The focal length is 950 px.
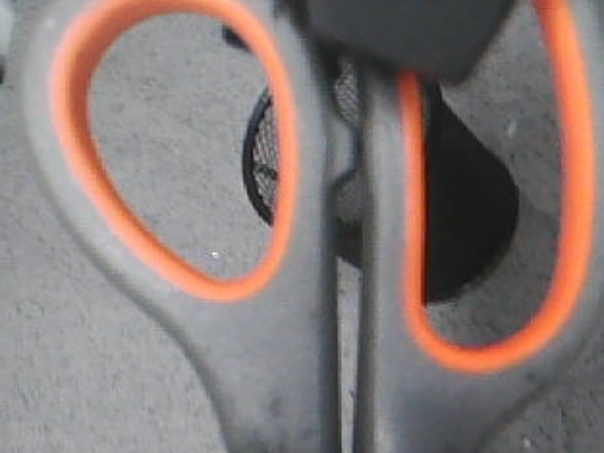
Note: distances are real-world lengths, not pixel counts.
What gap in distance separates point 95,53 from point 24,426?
46.4cm

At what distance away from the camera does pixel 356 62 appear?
12.0cm

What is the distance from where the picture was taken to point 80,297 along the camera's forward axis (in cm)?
55.2

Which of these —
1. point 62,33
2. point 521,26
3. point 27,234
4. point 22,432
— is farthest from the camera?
point 27,234

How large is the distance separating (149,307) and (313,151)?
0.088ft

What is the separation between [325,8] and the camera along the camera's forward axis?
112mm

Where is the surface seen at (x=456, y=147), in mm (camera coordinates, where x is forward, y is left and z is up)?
(388, -63, 32)

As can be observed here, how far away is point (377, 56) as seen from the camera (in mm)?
114

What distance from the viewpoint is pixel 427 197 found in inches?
14.72

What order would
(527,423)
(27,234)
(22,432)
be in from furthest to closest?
(27,234)
(22,432)
(527,423)

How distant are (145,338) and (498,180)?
0.701ft

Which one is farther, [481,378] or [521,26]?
[521,26]

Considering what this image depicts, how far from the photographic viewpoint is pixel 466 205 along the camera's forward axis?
1.276 feet

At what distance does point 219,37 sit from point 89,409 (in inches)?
8.97

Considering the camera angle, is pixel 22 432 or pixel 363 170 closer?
pixel 363 170

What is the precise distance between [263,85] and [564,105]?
1.407ft

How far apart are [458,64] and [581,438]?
0.967 ft

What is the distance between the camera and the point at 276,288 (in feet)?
0.373

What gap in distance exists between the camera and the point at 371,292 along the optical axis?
4.46 inches

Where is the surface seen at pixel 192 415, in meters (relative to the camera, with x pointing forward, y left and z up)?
(0.478, 0.055, -0.095)

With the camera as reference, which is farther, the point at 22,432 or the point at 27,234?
the point at 27,234

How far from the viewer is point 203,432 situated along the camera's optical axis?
471mm

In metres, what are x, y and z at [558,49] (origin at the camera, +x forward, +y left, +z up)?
(0.117, -0.032, 0.022)
